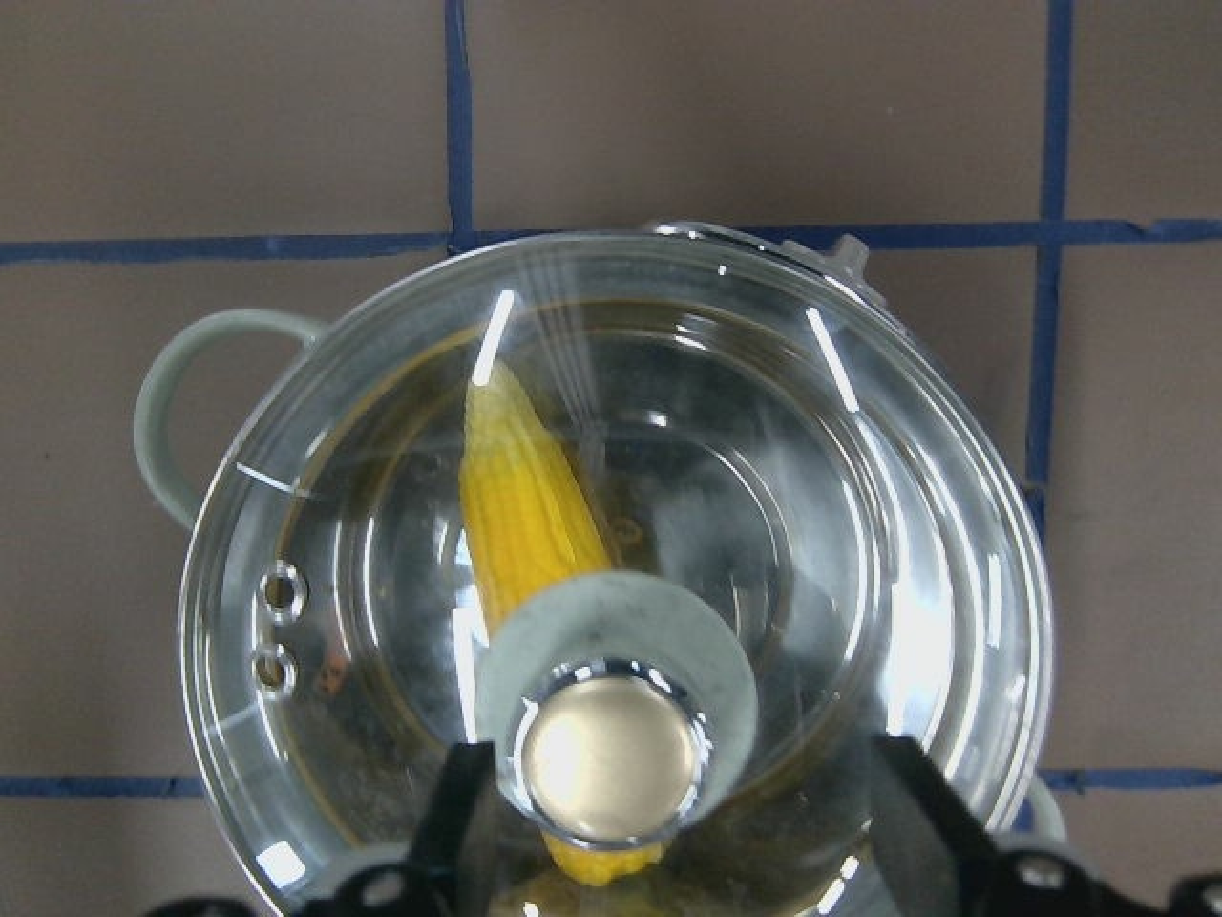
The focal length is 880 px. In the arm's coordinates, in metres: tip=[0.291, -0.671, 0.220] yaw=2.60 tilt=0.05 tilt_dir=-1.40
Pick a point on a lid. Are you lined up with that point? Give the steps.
Lid: at (659, 463)
Spot straight below the gripper: (677, 729)
Gap right in the picture ~ -0.001 m
Gap up in the picture ~ 0.048 m
Picture right, in the arm's axes = (cos(yaw), sin(yaw)) = (cos(2.60), sin(2.60)) = (-0.857, 0.516)
Picture up, in the arm's axes = (-sin(yaw), cos(yaw)) = (-0.516, -0.857)
Move = gap right * picture right + gap up * picture up = -0.001 * (-0.857, 0.516) + 0.048 * (-0.516, -0.857) = (-0.024, -0.042) m
New position = tip + move = (0.291, -0.671) + (-0.024, -0.042) = (0.267, -0.713) m
Distance to move = sqrt((-0.024)**2 + (-0.042)**2) = 0.048 m
Lined up (within 0.02 m)? 0.048 >= 0.02, so no
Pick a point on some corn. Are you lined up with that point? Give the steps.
Corn: at (531, 530)
Spot straight below the gripper: (677, 729)
Gap right in the picture ~ -0.043 m
Gap up in the picture ~ 0.028 m
Picture right, in the arm's axes = (cos(yaw), sin(yaw)) = (cos(2.60), sin(2.60)) = (-0.857, 0.516)
Picture up, in the arm's axes = (-sin(yaw), cos(yaw)) = (-0.516, -0.857)
Move = gap right * picture right + gap up * picture up = -0.043 * (-0.857, 0.516) + 0.028 * (-0.516, -0.857) = (0.022, -0.046) m
New position = tip + move = (0.291, -0.671) + (0.022, -0.046) = (0.313, -0.717) m
Distance to move = sqrt(0.022**2 + (-0.046)**2) = 0.051 m
Lined up (within 0.02 m)? 0.051 >= 0.02, so no
